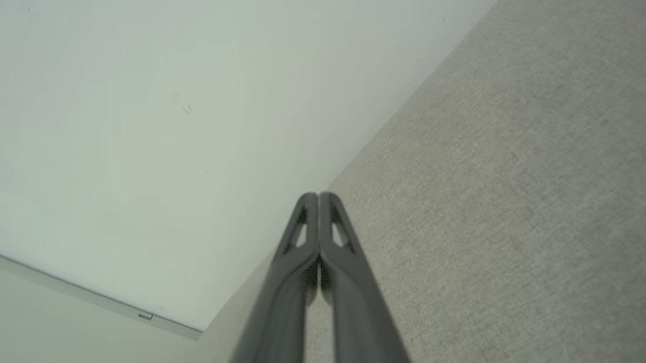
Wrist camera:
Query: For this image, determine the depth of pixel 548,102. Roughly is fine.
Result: Maybe 9 inches.
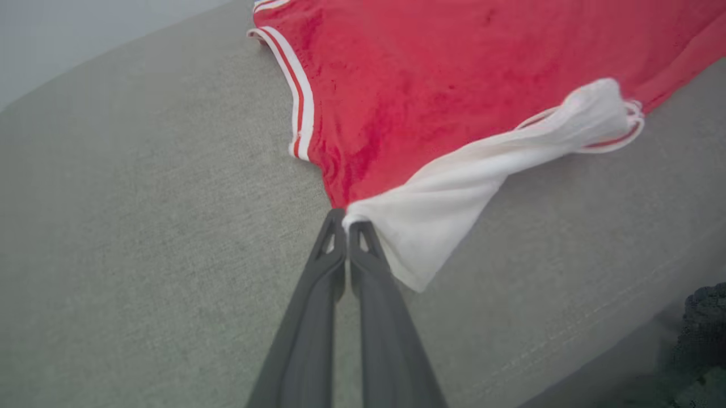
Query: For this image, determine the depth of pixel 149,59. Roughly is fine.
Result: Maybe 12 inches.
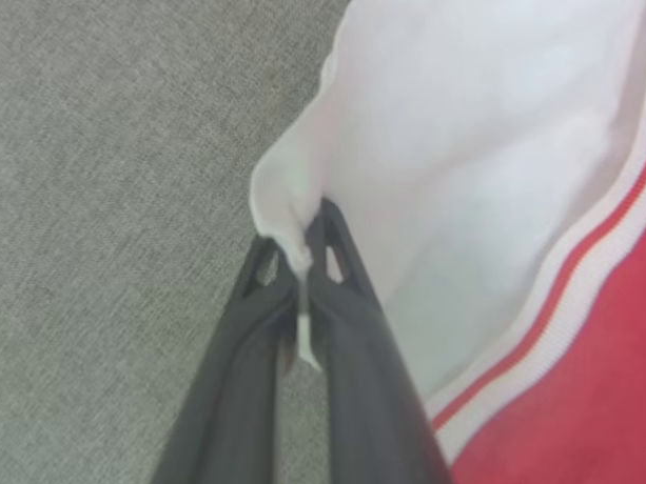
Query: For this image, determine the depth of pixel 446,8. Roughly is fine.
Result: Maybe 5 inches.
